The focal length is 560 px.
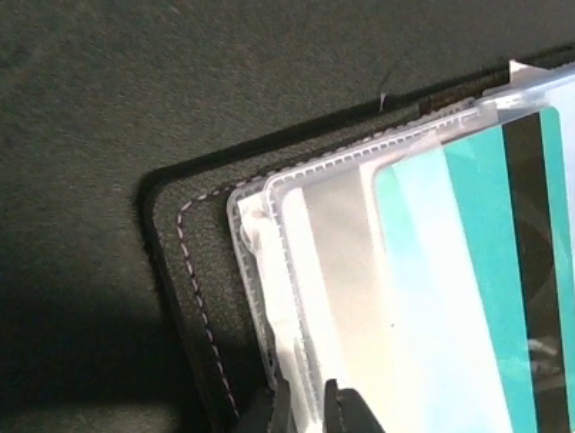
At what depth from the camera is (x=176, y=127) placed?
0.085 m

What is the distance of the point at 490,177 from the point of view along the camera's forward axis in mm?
115

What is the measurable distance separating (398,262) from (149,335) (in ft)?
0.152

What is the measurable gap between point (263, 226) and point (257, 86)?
0.077ft

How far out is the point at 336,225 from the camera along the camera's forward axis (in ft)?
0.313

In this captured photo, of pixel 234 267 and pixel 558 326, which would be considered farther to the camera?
pixel 558 326

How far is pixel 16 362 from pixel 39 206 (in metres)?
0.021

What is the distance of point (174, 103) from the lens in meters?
0.085

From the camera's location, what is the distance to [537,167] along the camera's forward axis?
0.124 metres

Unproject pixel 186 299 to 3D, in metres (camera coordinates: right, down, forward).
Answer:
(-0.015, 0.013, 0.086)

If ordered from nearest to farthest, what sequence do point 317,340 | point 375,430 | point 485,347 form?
point 375,430 < point 317,340 < point 485,347

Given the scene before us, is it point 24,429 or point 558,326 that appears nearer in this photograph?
point 24,429

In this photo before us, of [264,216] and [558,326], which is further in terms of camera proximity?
[558,326]

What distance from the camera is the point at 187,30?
3.35 inches

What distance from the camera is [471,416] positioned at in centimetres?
12.0

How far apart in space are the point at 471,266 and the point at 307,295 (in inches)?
1.60

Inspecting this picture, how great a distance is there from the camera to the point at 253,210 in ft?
0.286

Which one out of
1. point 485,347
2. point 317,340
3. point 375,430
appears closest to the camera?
point 375,430

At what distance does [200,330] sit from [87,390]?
1.8 centimetres

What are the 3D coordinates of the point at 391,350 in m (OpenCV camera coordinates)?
(0.020, 0.025, 0.105)

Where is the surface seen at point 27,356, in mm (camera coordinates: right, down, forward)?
(-35, 19, 76)

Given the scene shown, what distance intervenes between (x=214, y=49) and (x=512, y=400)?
10.2 cm

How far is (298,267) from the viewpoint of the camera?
0.092 meters
